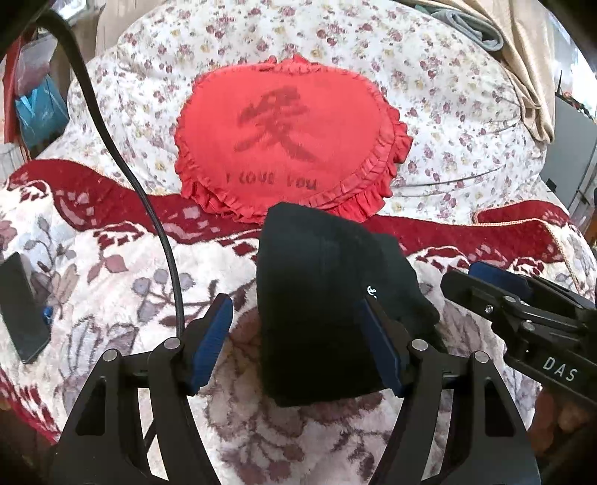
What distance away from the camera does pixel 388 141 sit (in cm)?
34.9

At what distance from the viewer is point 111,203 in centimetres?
32.7

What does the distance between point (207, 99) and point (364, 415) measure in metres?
0.47

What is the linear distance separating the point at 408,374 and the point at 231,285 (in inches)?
8.08

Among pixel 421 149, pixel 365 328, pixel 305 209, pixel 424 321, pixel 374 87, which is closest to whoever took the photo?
pixel 365 328

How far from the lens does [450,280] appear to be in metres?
0.12

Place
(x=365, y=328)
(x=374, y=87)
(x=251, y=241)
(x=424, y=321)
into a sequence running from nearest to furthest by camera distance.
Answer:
(x=365, y=328) < (x=424, y=321) < (x=251, y=241) < (x=374, y=87)

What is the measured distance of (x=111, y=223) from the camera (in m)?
0.31

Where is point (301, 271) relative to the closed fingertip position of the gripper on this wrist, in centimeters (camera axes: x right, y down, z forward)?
(0.5, -1.2, 6.1)

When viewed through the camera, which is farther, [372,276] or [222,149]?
[222,149]

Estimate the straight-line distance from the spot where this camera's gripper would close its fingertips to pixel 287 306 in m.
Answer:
0.04

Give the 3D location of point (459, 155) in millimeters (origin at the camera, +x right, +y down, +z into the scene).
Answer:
(408, -222, 433)

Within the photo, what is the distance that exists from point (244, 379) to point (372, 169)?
348 millimetres

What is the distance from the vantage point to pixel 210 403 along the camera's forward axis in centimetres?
14.9

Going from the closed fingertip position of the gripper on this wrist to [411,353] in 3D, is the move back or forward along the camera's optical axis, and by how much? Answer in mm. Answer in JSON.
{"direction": "back", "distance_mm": 61}

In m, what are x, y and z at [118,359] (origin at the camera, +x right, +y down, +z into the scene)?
(-0.066, 0.043, 0.059)

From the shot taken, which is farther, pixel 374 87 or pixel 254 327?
pixel 374 87

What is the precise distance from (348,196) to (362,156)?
0.07m

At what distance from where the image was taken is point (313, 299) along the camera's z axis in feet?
0.58

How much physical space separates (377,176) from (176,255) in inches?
13.07

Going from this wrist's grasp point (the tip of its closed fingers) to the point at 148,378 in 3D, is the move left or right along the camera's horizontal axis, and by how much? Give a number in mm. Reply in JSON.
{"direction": "left", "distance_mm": 48}

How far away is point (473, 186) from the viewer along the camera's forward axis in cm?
44.8

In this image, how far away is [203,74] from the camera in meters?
0.39

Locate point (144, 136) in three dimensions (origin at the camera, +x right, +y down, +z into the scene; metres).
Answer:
(-0.336, -0.240, 0.391)

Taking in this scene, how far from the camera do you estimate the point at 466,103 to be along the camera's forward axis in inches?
15.66

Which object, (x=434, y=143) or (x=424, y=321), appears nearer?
(x=424, y=321)

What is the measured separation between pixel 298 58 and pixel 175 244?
1.376 feet
